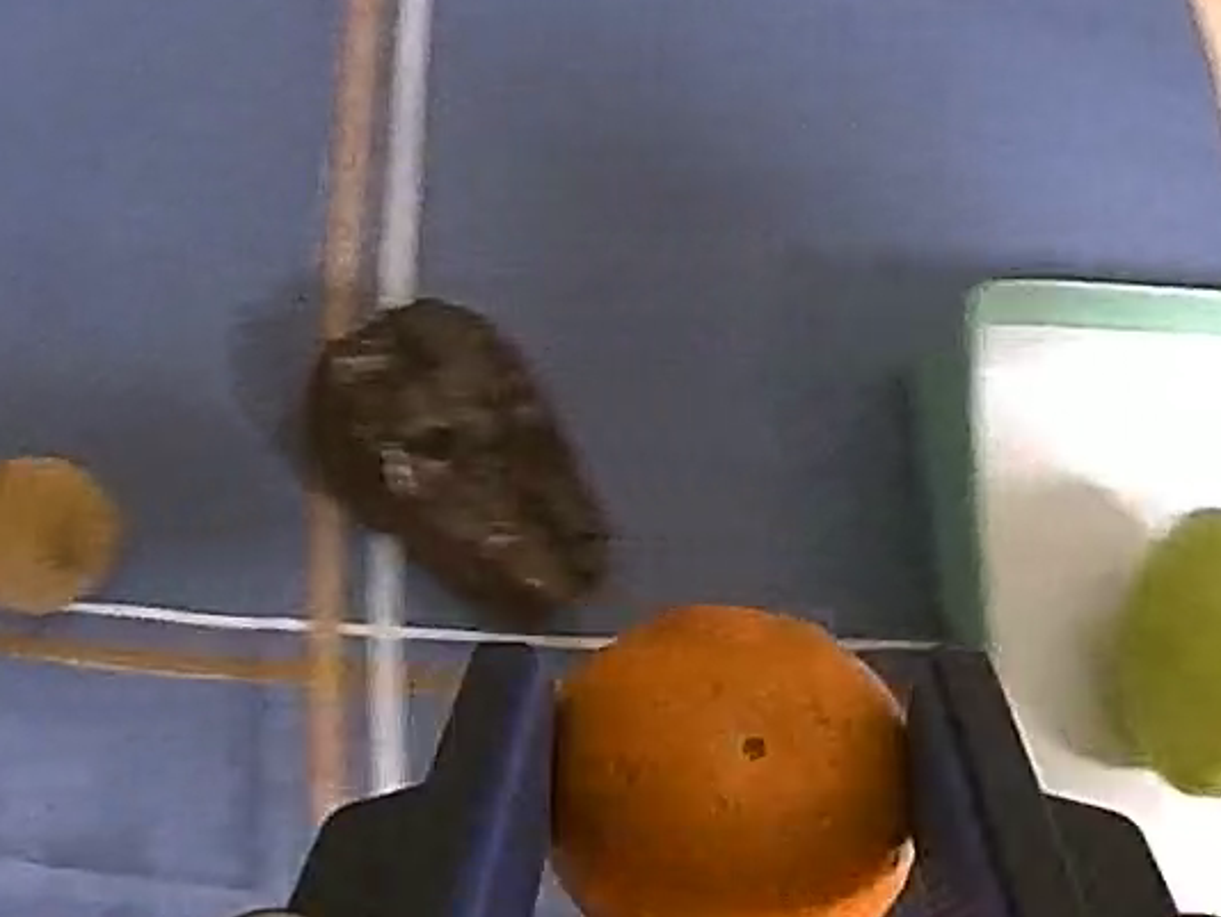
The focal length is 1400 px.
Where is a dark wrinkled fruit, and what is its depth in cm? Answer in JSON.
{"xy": [442, 442], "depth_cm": 21.0}
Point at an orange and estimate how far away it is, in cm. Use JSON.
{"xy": [721, 753], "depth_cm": 11.4}
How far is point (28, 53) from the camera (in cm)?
24.5
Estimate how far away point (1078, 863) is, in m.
0.09
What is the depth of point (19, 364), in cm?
22.0
